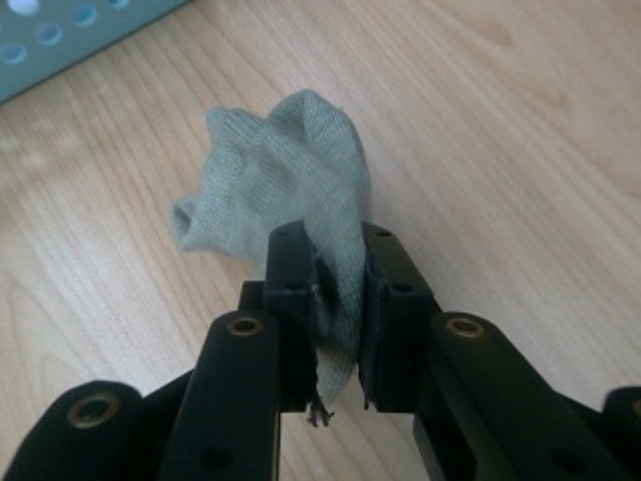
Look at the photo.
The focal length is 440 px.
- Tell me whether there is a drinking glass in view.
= No, there is no drinking glass in view.
- distance from camera to the grey-green sock at (x=293, y=171), in meters? Number only.
= 0.096
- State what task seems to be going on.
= The gripper seems to be picking up or moving a piece of knitted fabric, likely a sock.
- Given the spot at (x=485, y=177) and the spot at (x=155, y=413), return the one farther from the camera.
= spot at (x=485, y=177)
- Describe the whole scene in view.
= A black two-fingered gripper is holding a crumpled, grey-green knitted fabric item that looks like a sock above a light wood-grain surface. Part of a grey-blue object with round holes shows in the top-left corner.
